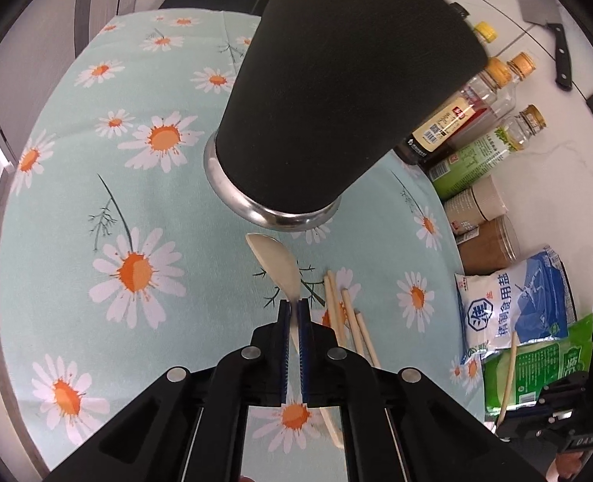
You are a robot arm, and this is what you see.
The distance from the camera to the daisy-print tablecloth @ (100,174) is 12 cm.
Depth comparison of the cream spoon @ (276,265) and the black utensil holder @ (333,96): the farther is the cream spoon.
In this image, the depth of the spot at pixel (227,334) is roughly 13 cm.
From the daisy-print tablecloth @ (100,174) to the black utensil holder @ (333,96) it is 16 cm.
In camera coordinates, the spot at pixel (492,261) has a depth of 22 cm.
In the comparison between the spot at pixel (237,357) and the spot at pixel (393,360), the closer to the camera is the spot at pixel (237,357).
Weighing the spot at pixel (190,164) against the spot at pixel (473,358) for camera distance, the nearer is the spot at pixel (190,164).
